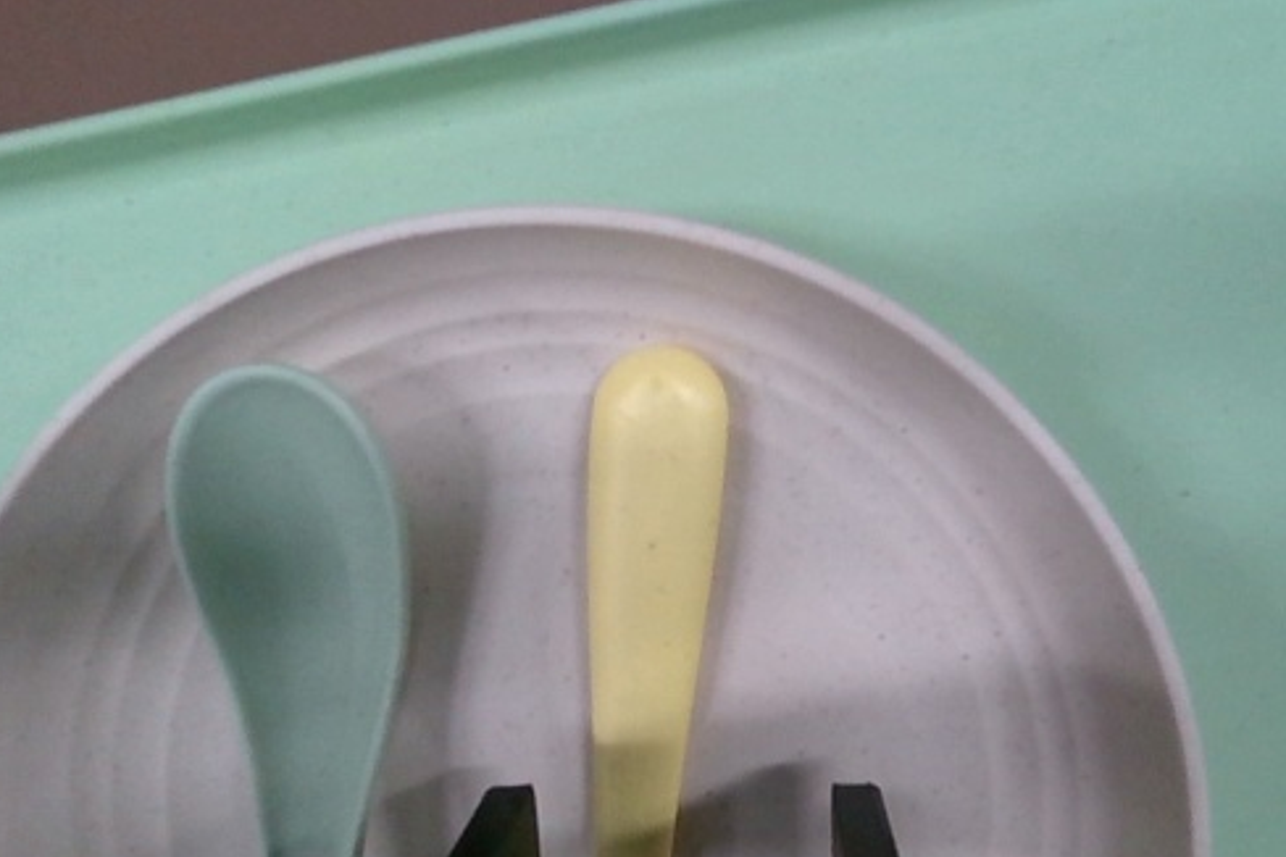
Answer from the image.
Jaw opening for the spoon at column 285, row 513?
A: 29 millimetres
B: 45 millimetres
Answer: A
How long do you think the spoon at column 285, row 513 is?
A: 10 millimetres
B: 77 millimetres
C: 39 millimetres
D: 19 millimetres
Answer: B
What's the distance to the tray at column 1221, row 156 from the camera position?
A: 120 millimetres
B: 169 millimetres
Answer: B
